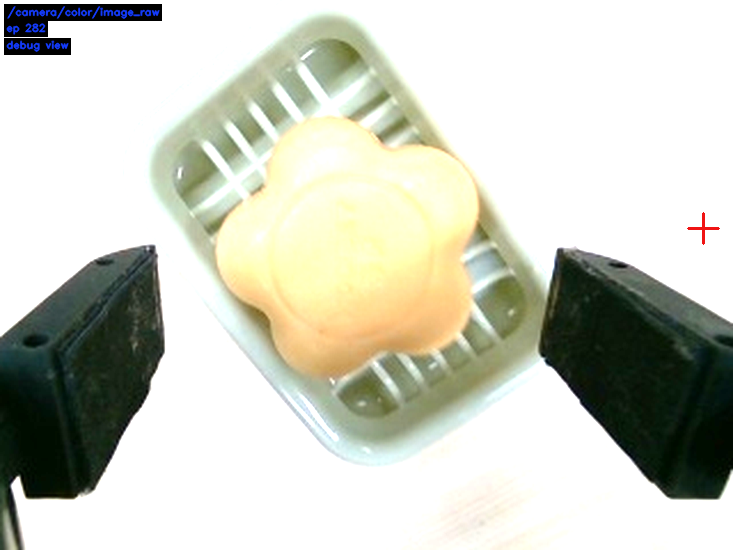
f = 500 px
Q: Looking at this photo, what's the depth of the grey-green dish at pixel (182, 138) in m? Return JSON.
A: {"result_m": 0.135}
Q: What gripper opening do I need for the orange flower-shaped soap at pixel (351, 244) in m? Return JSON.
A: {"result_m": 0.058}
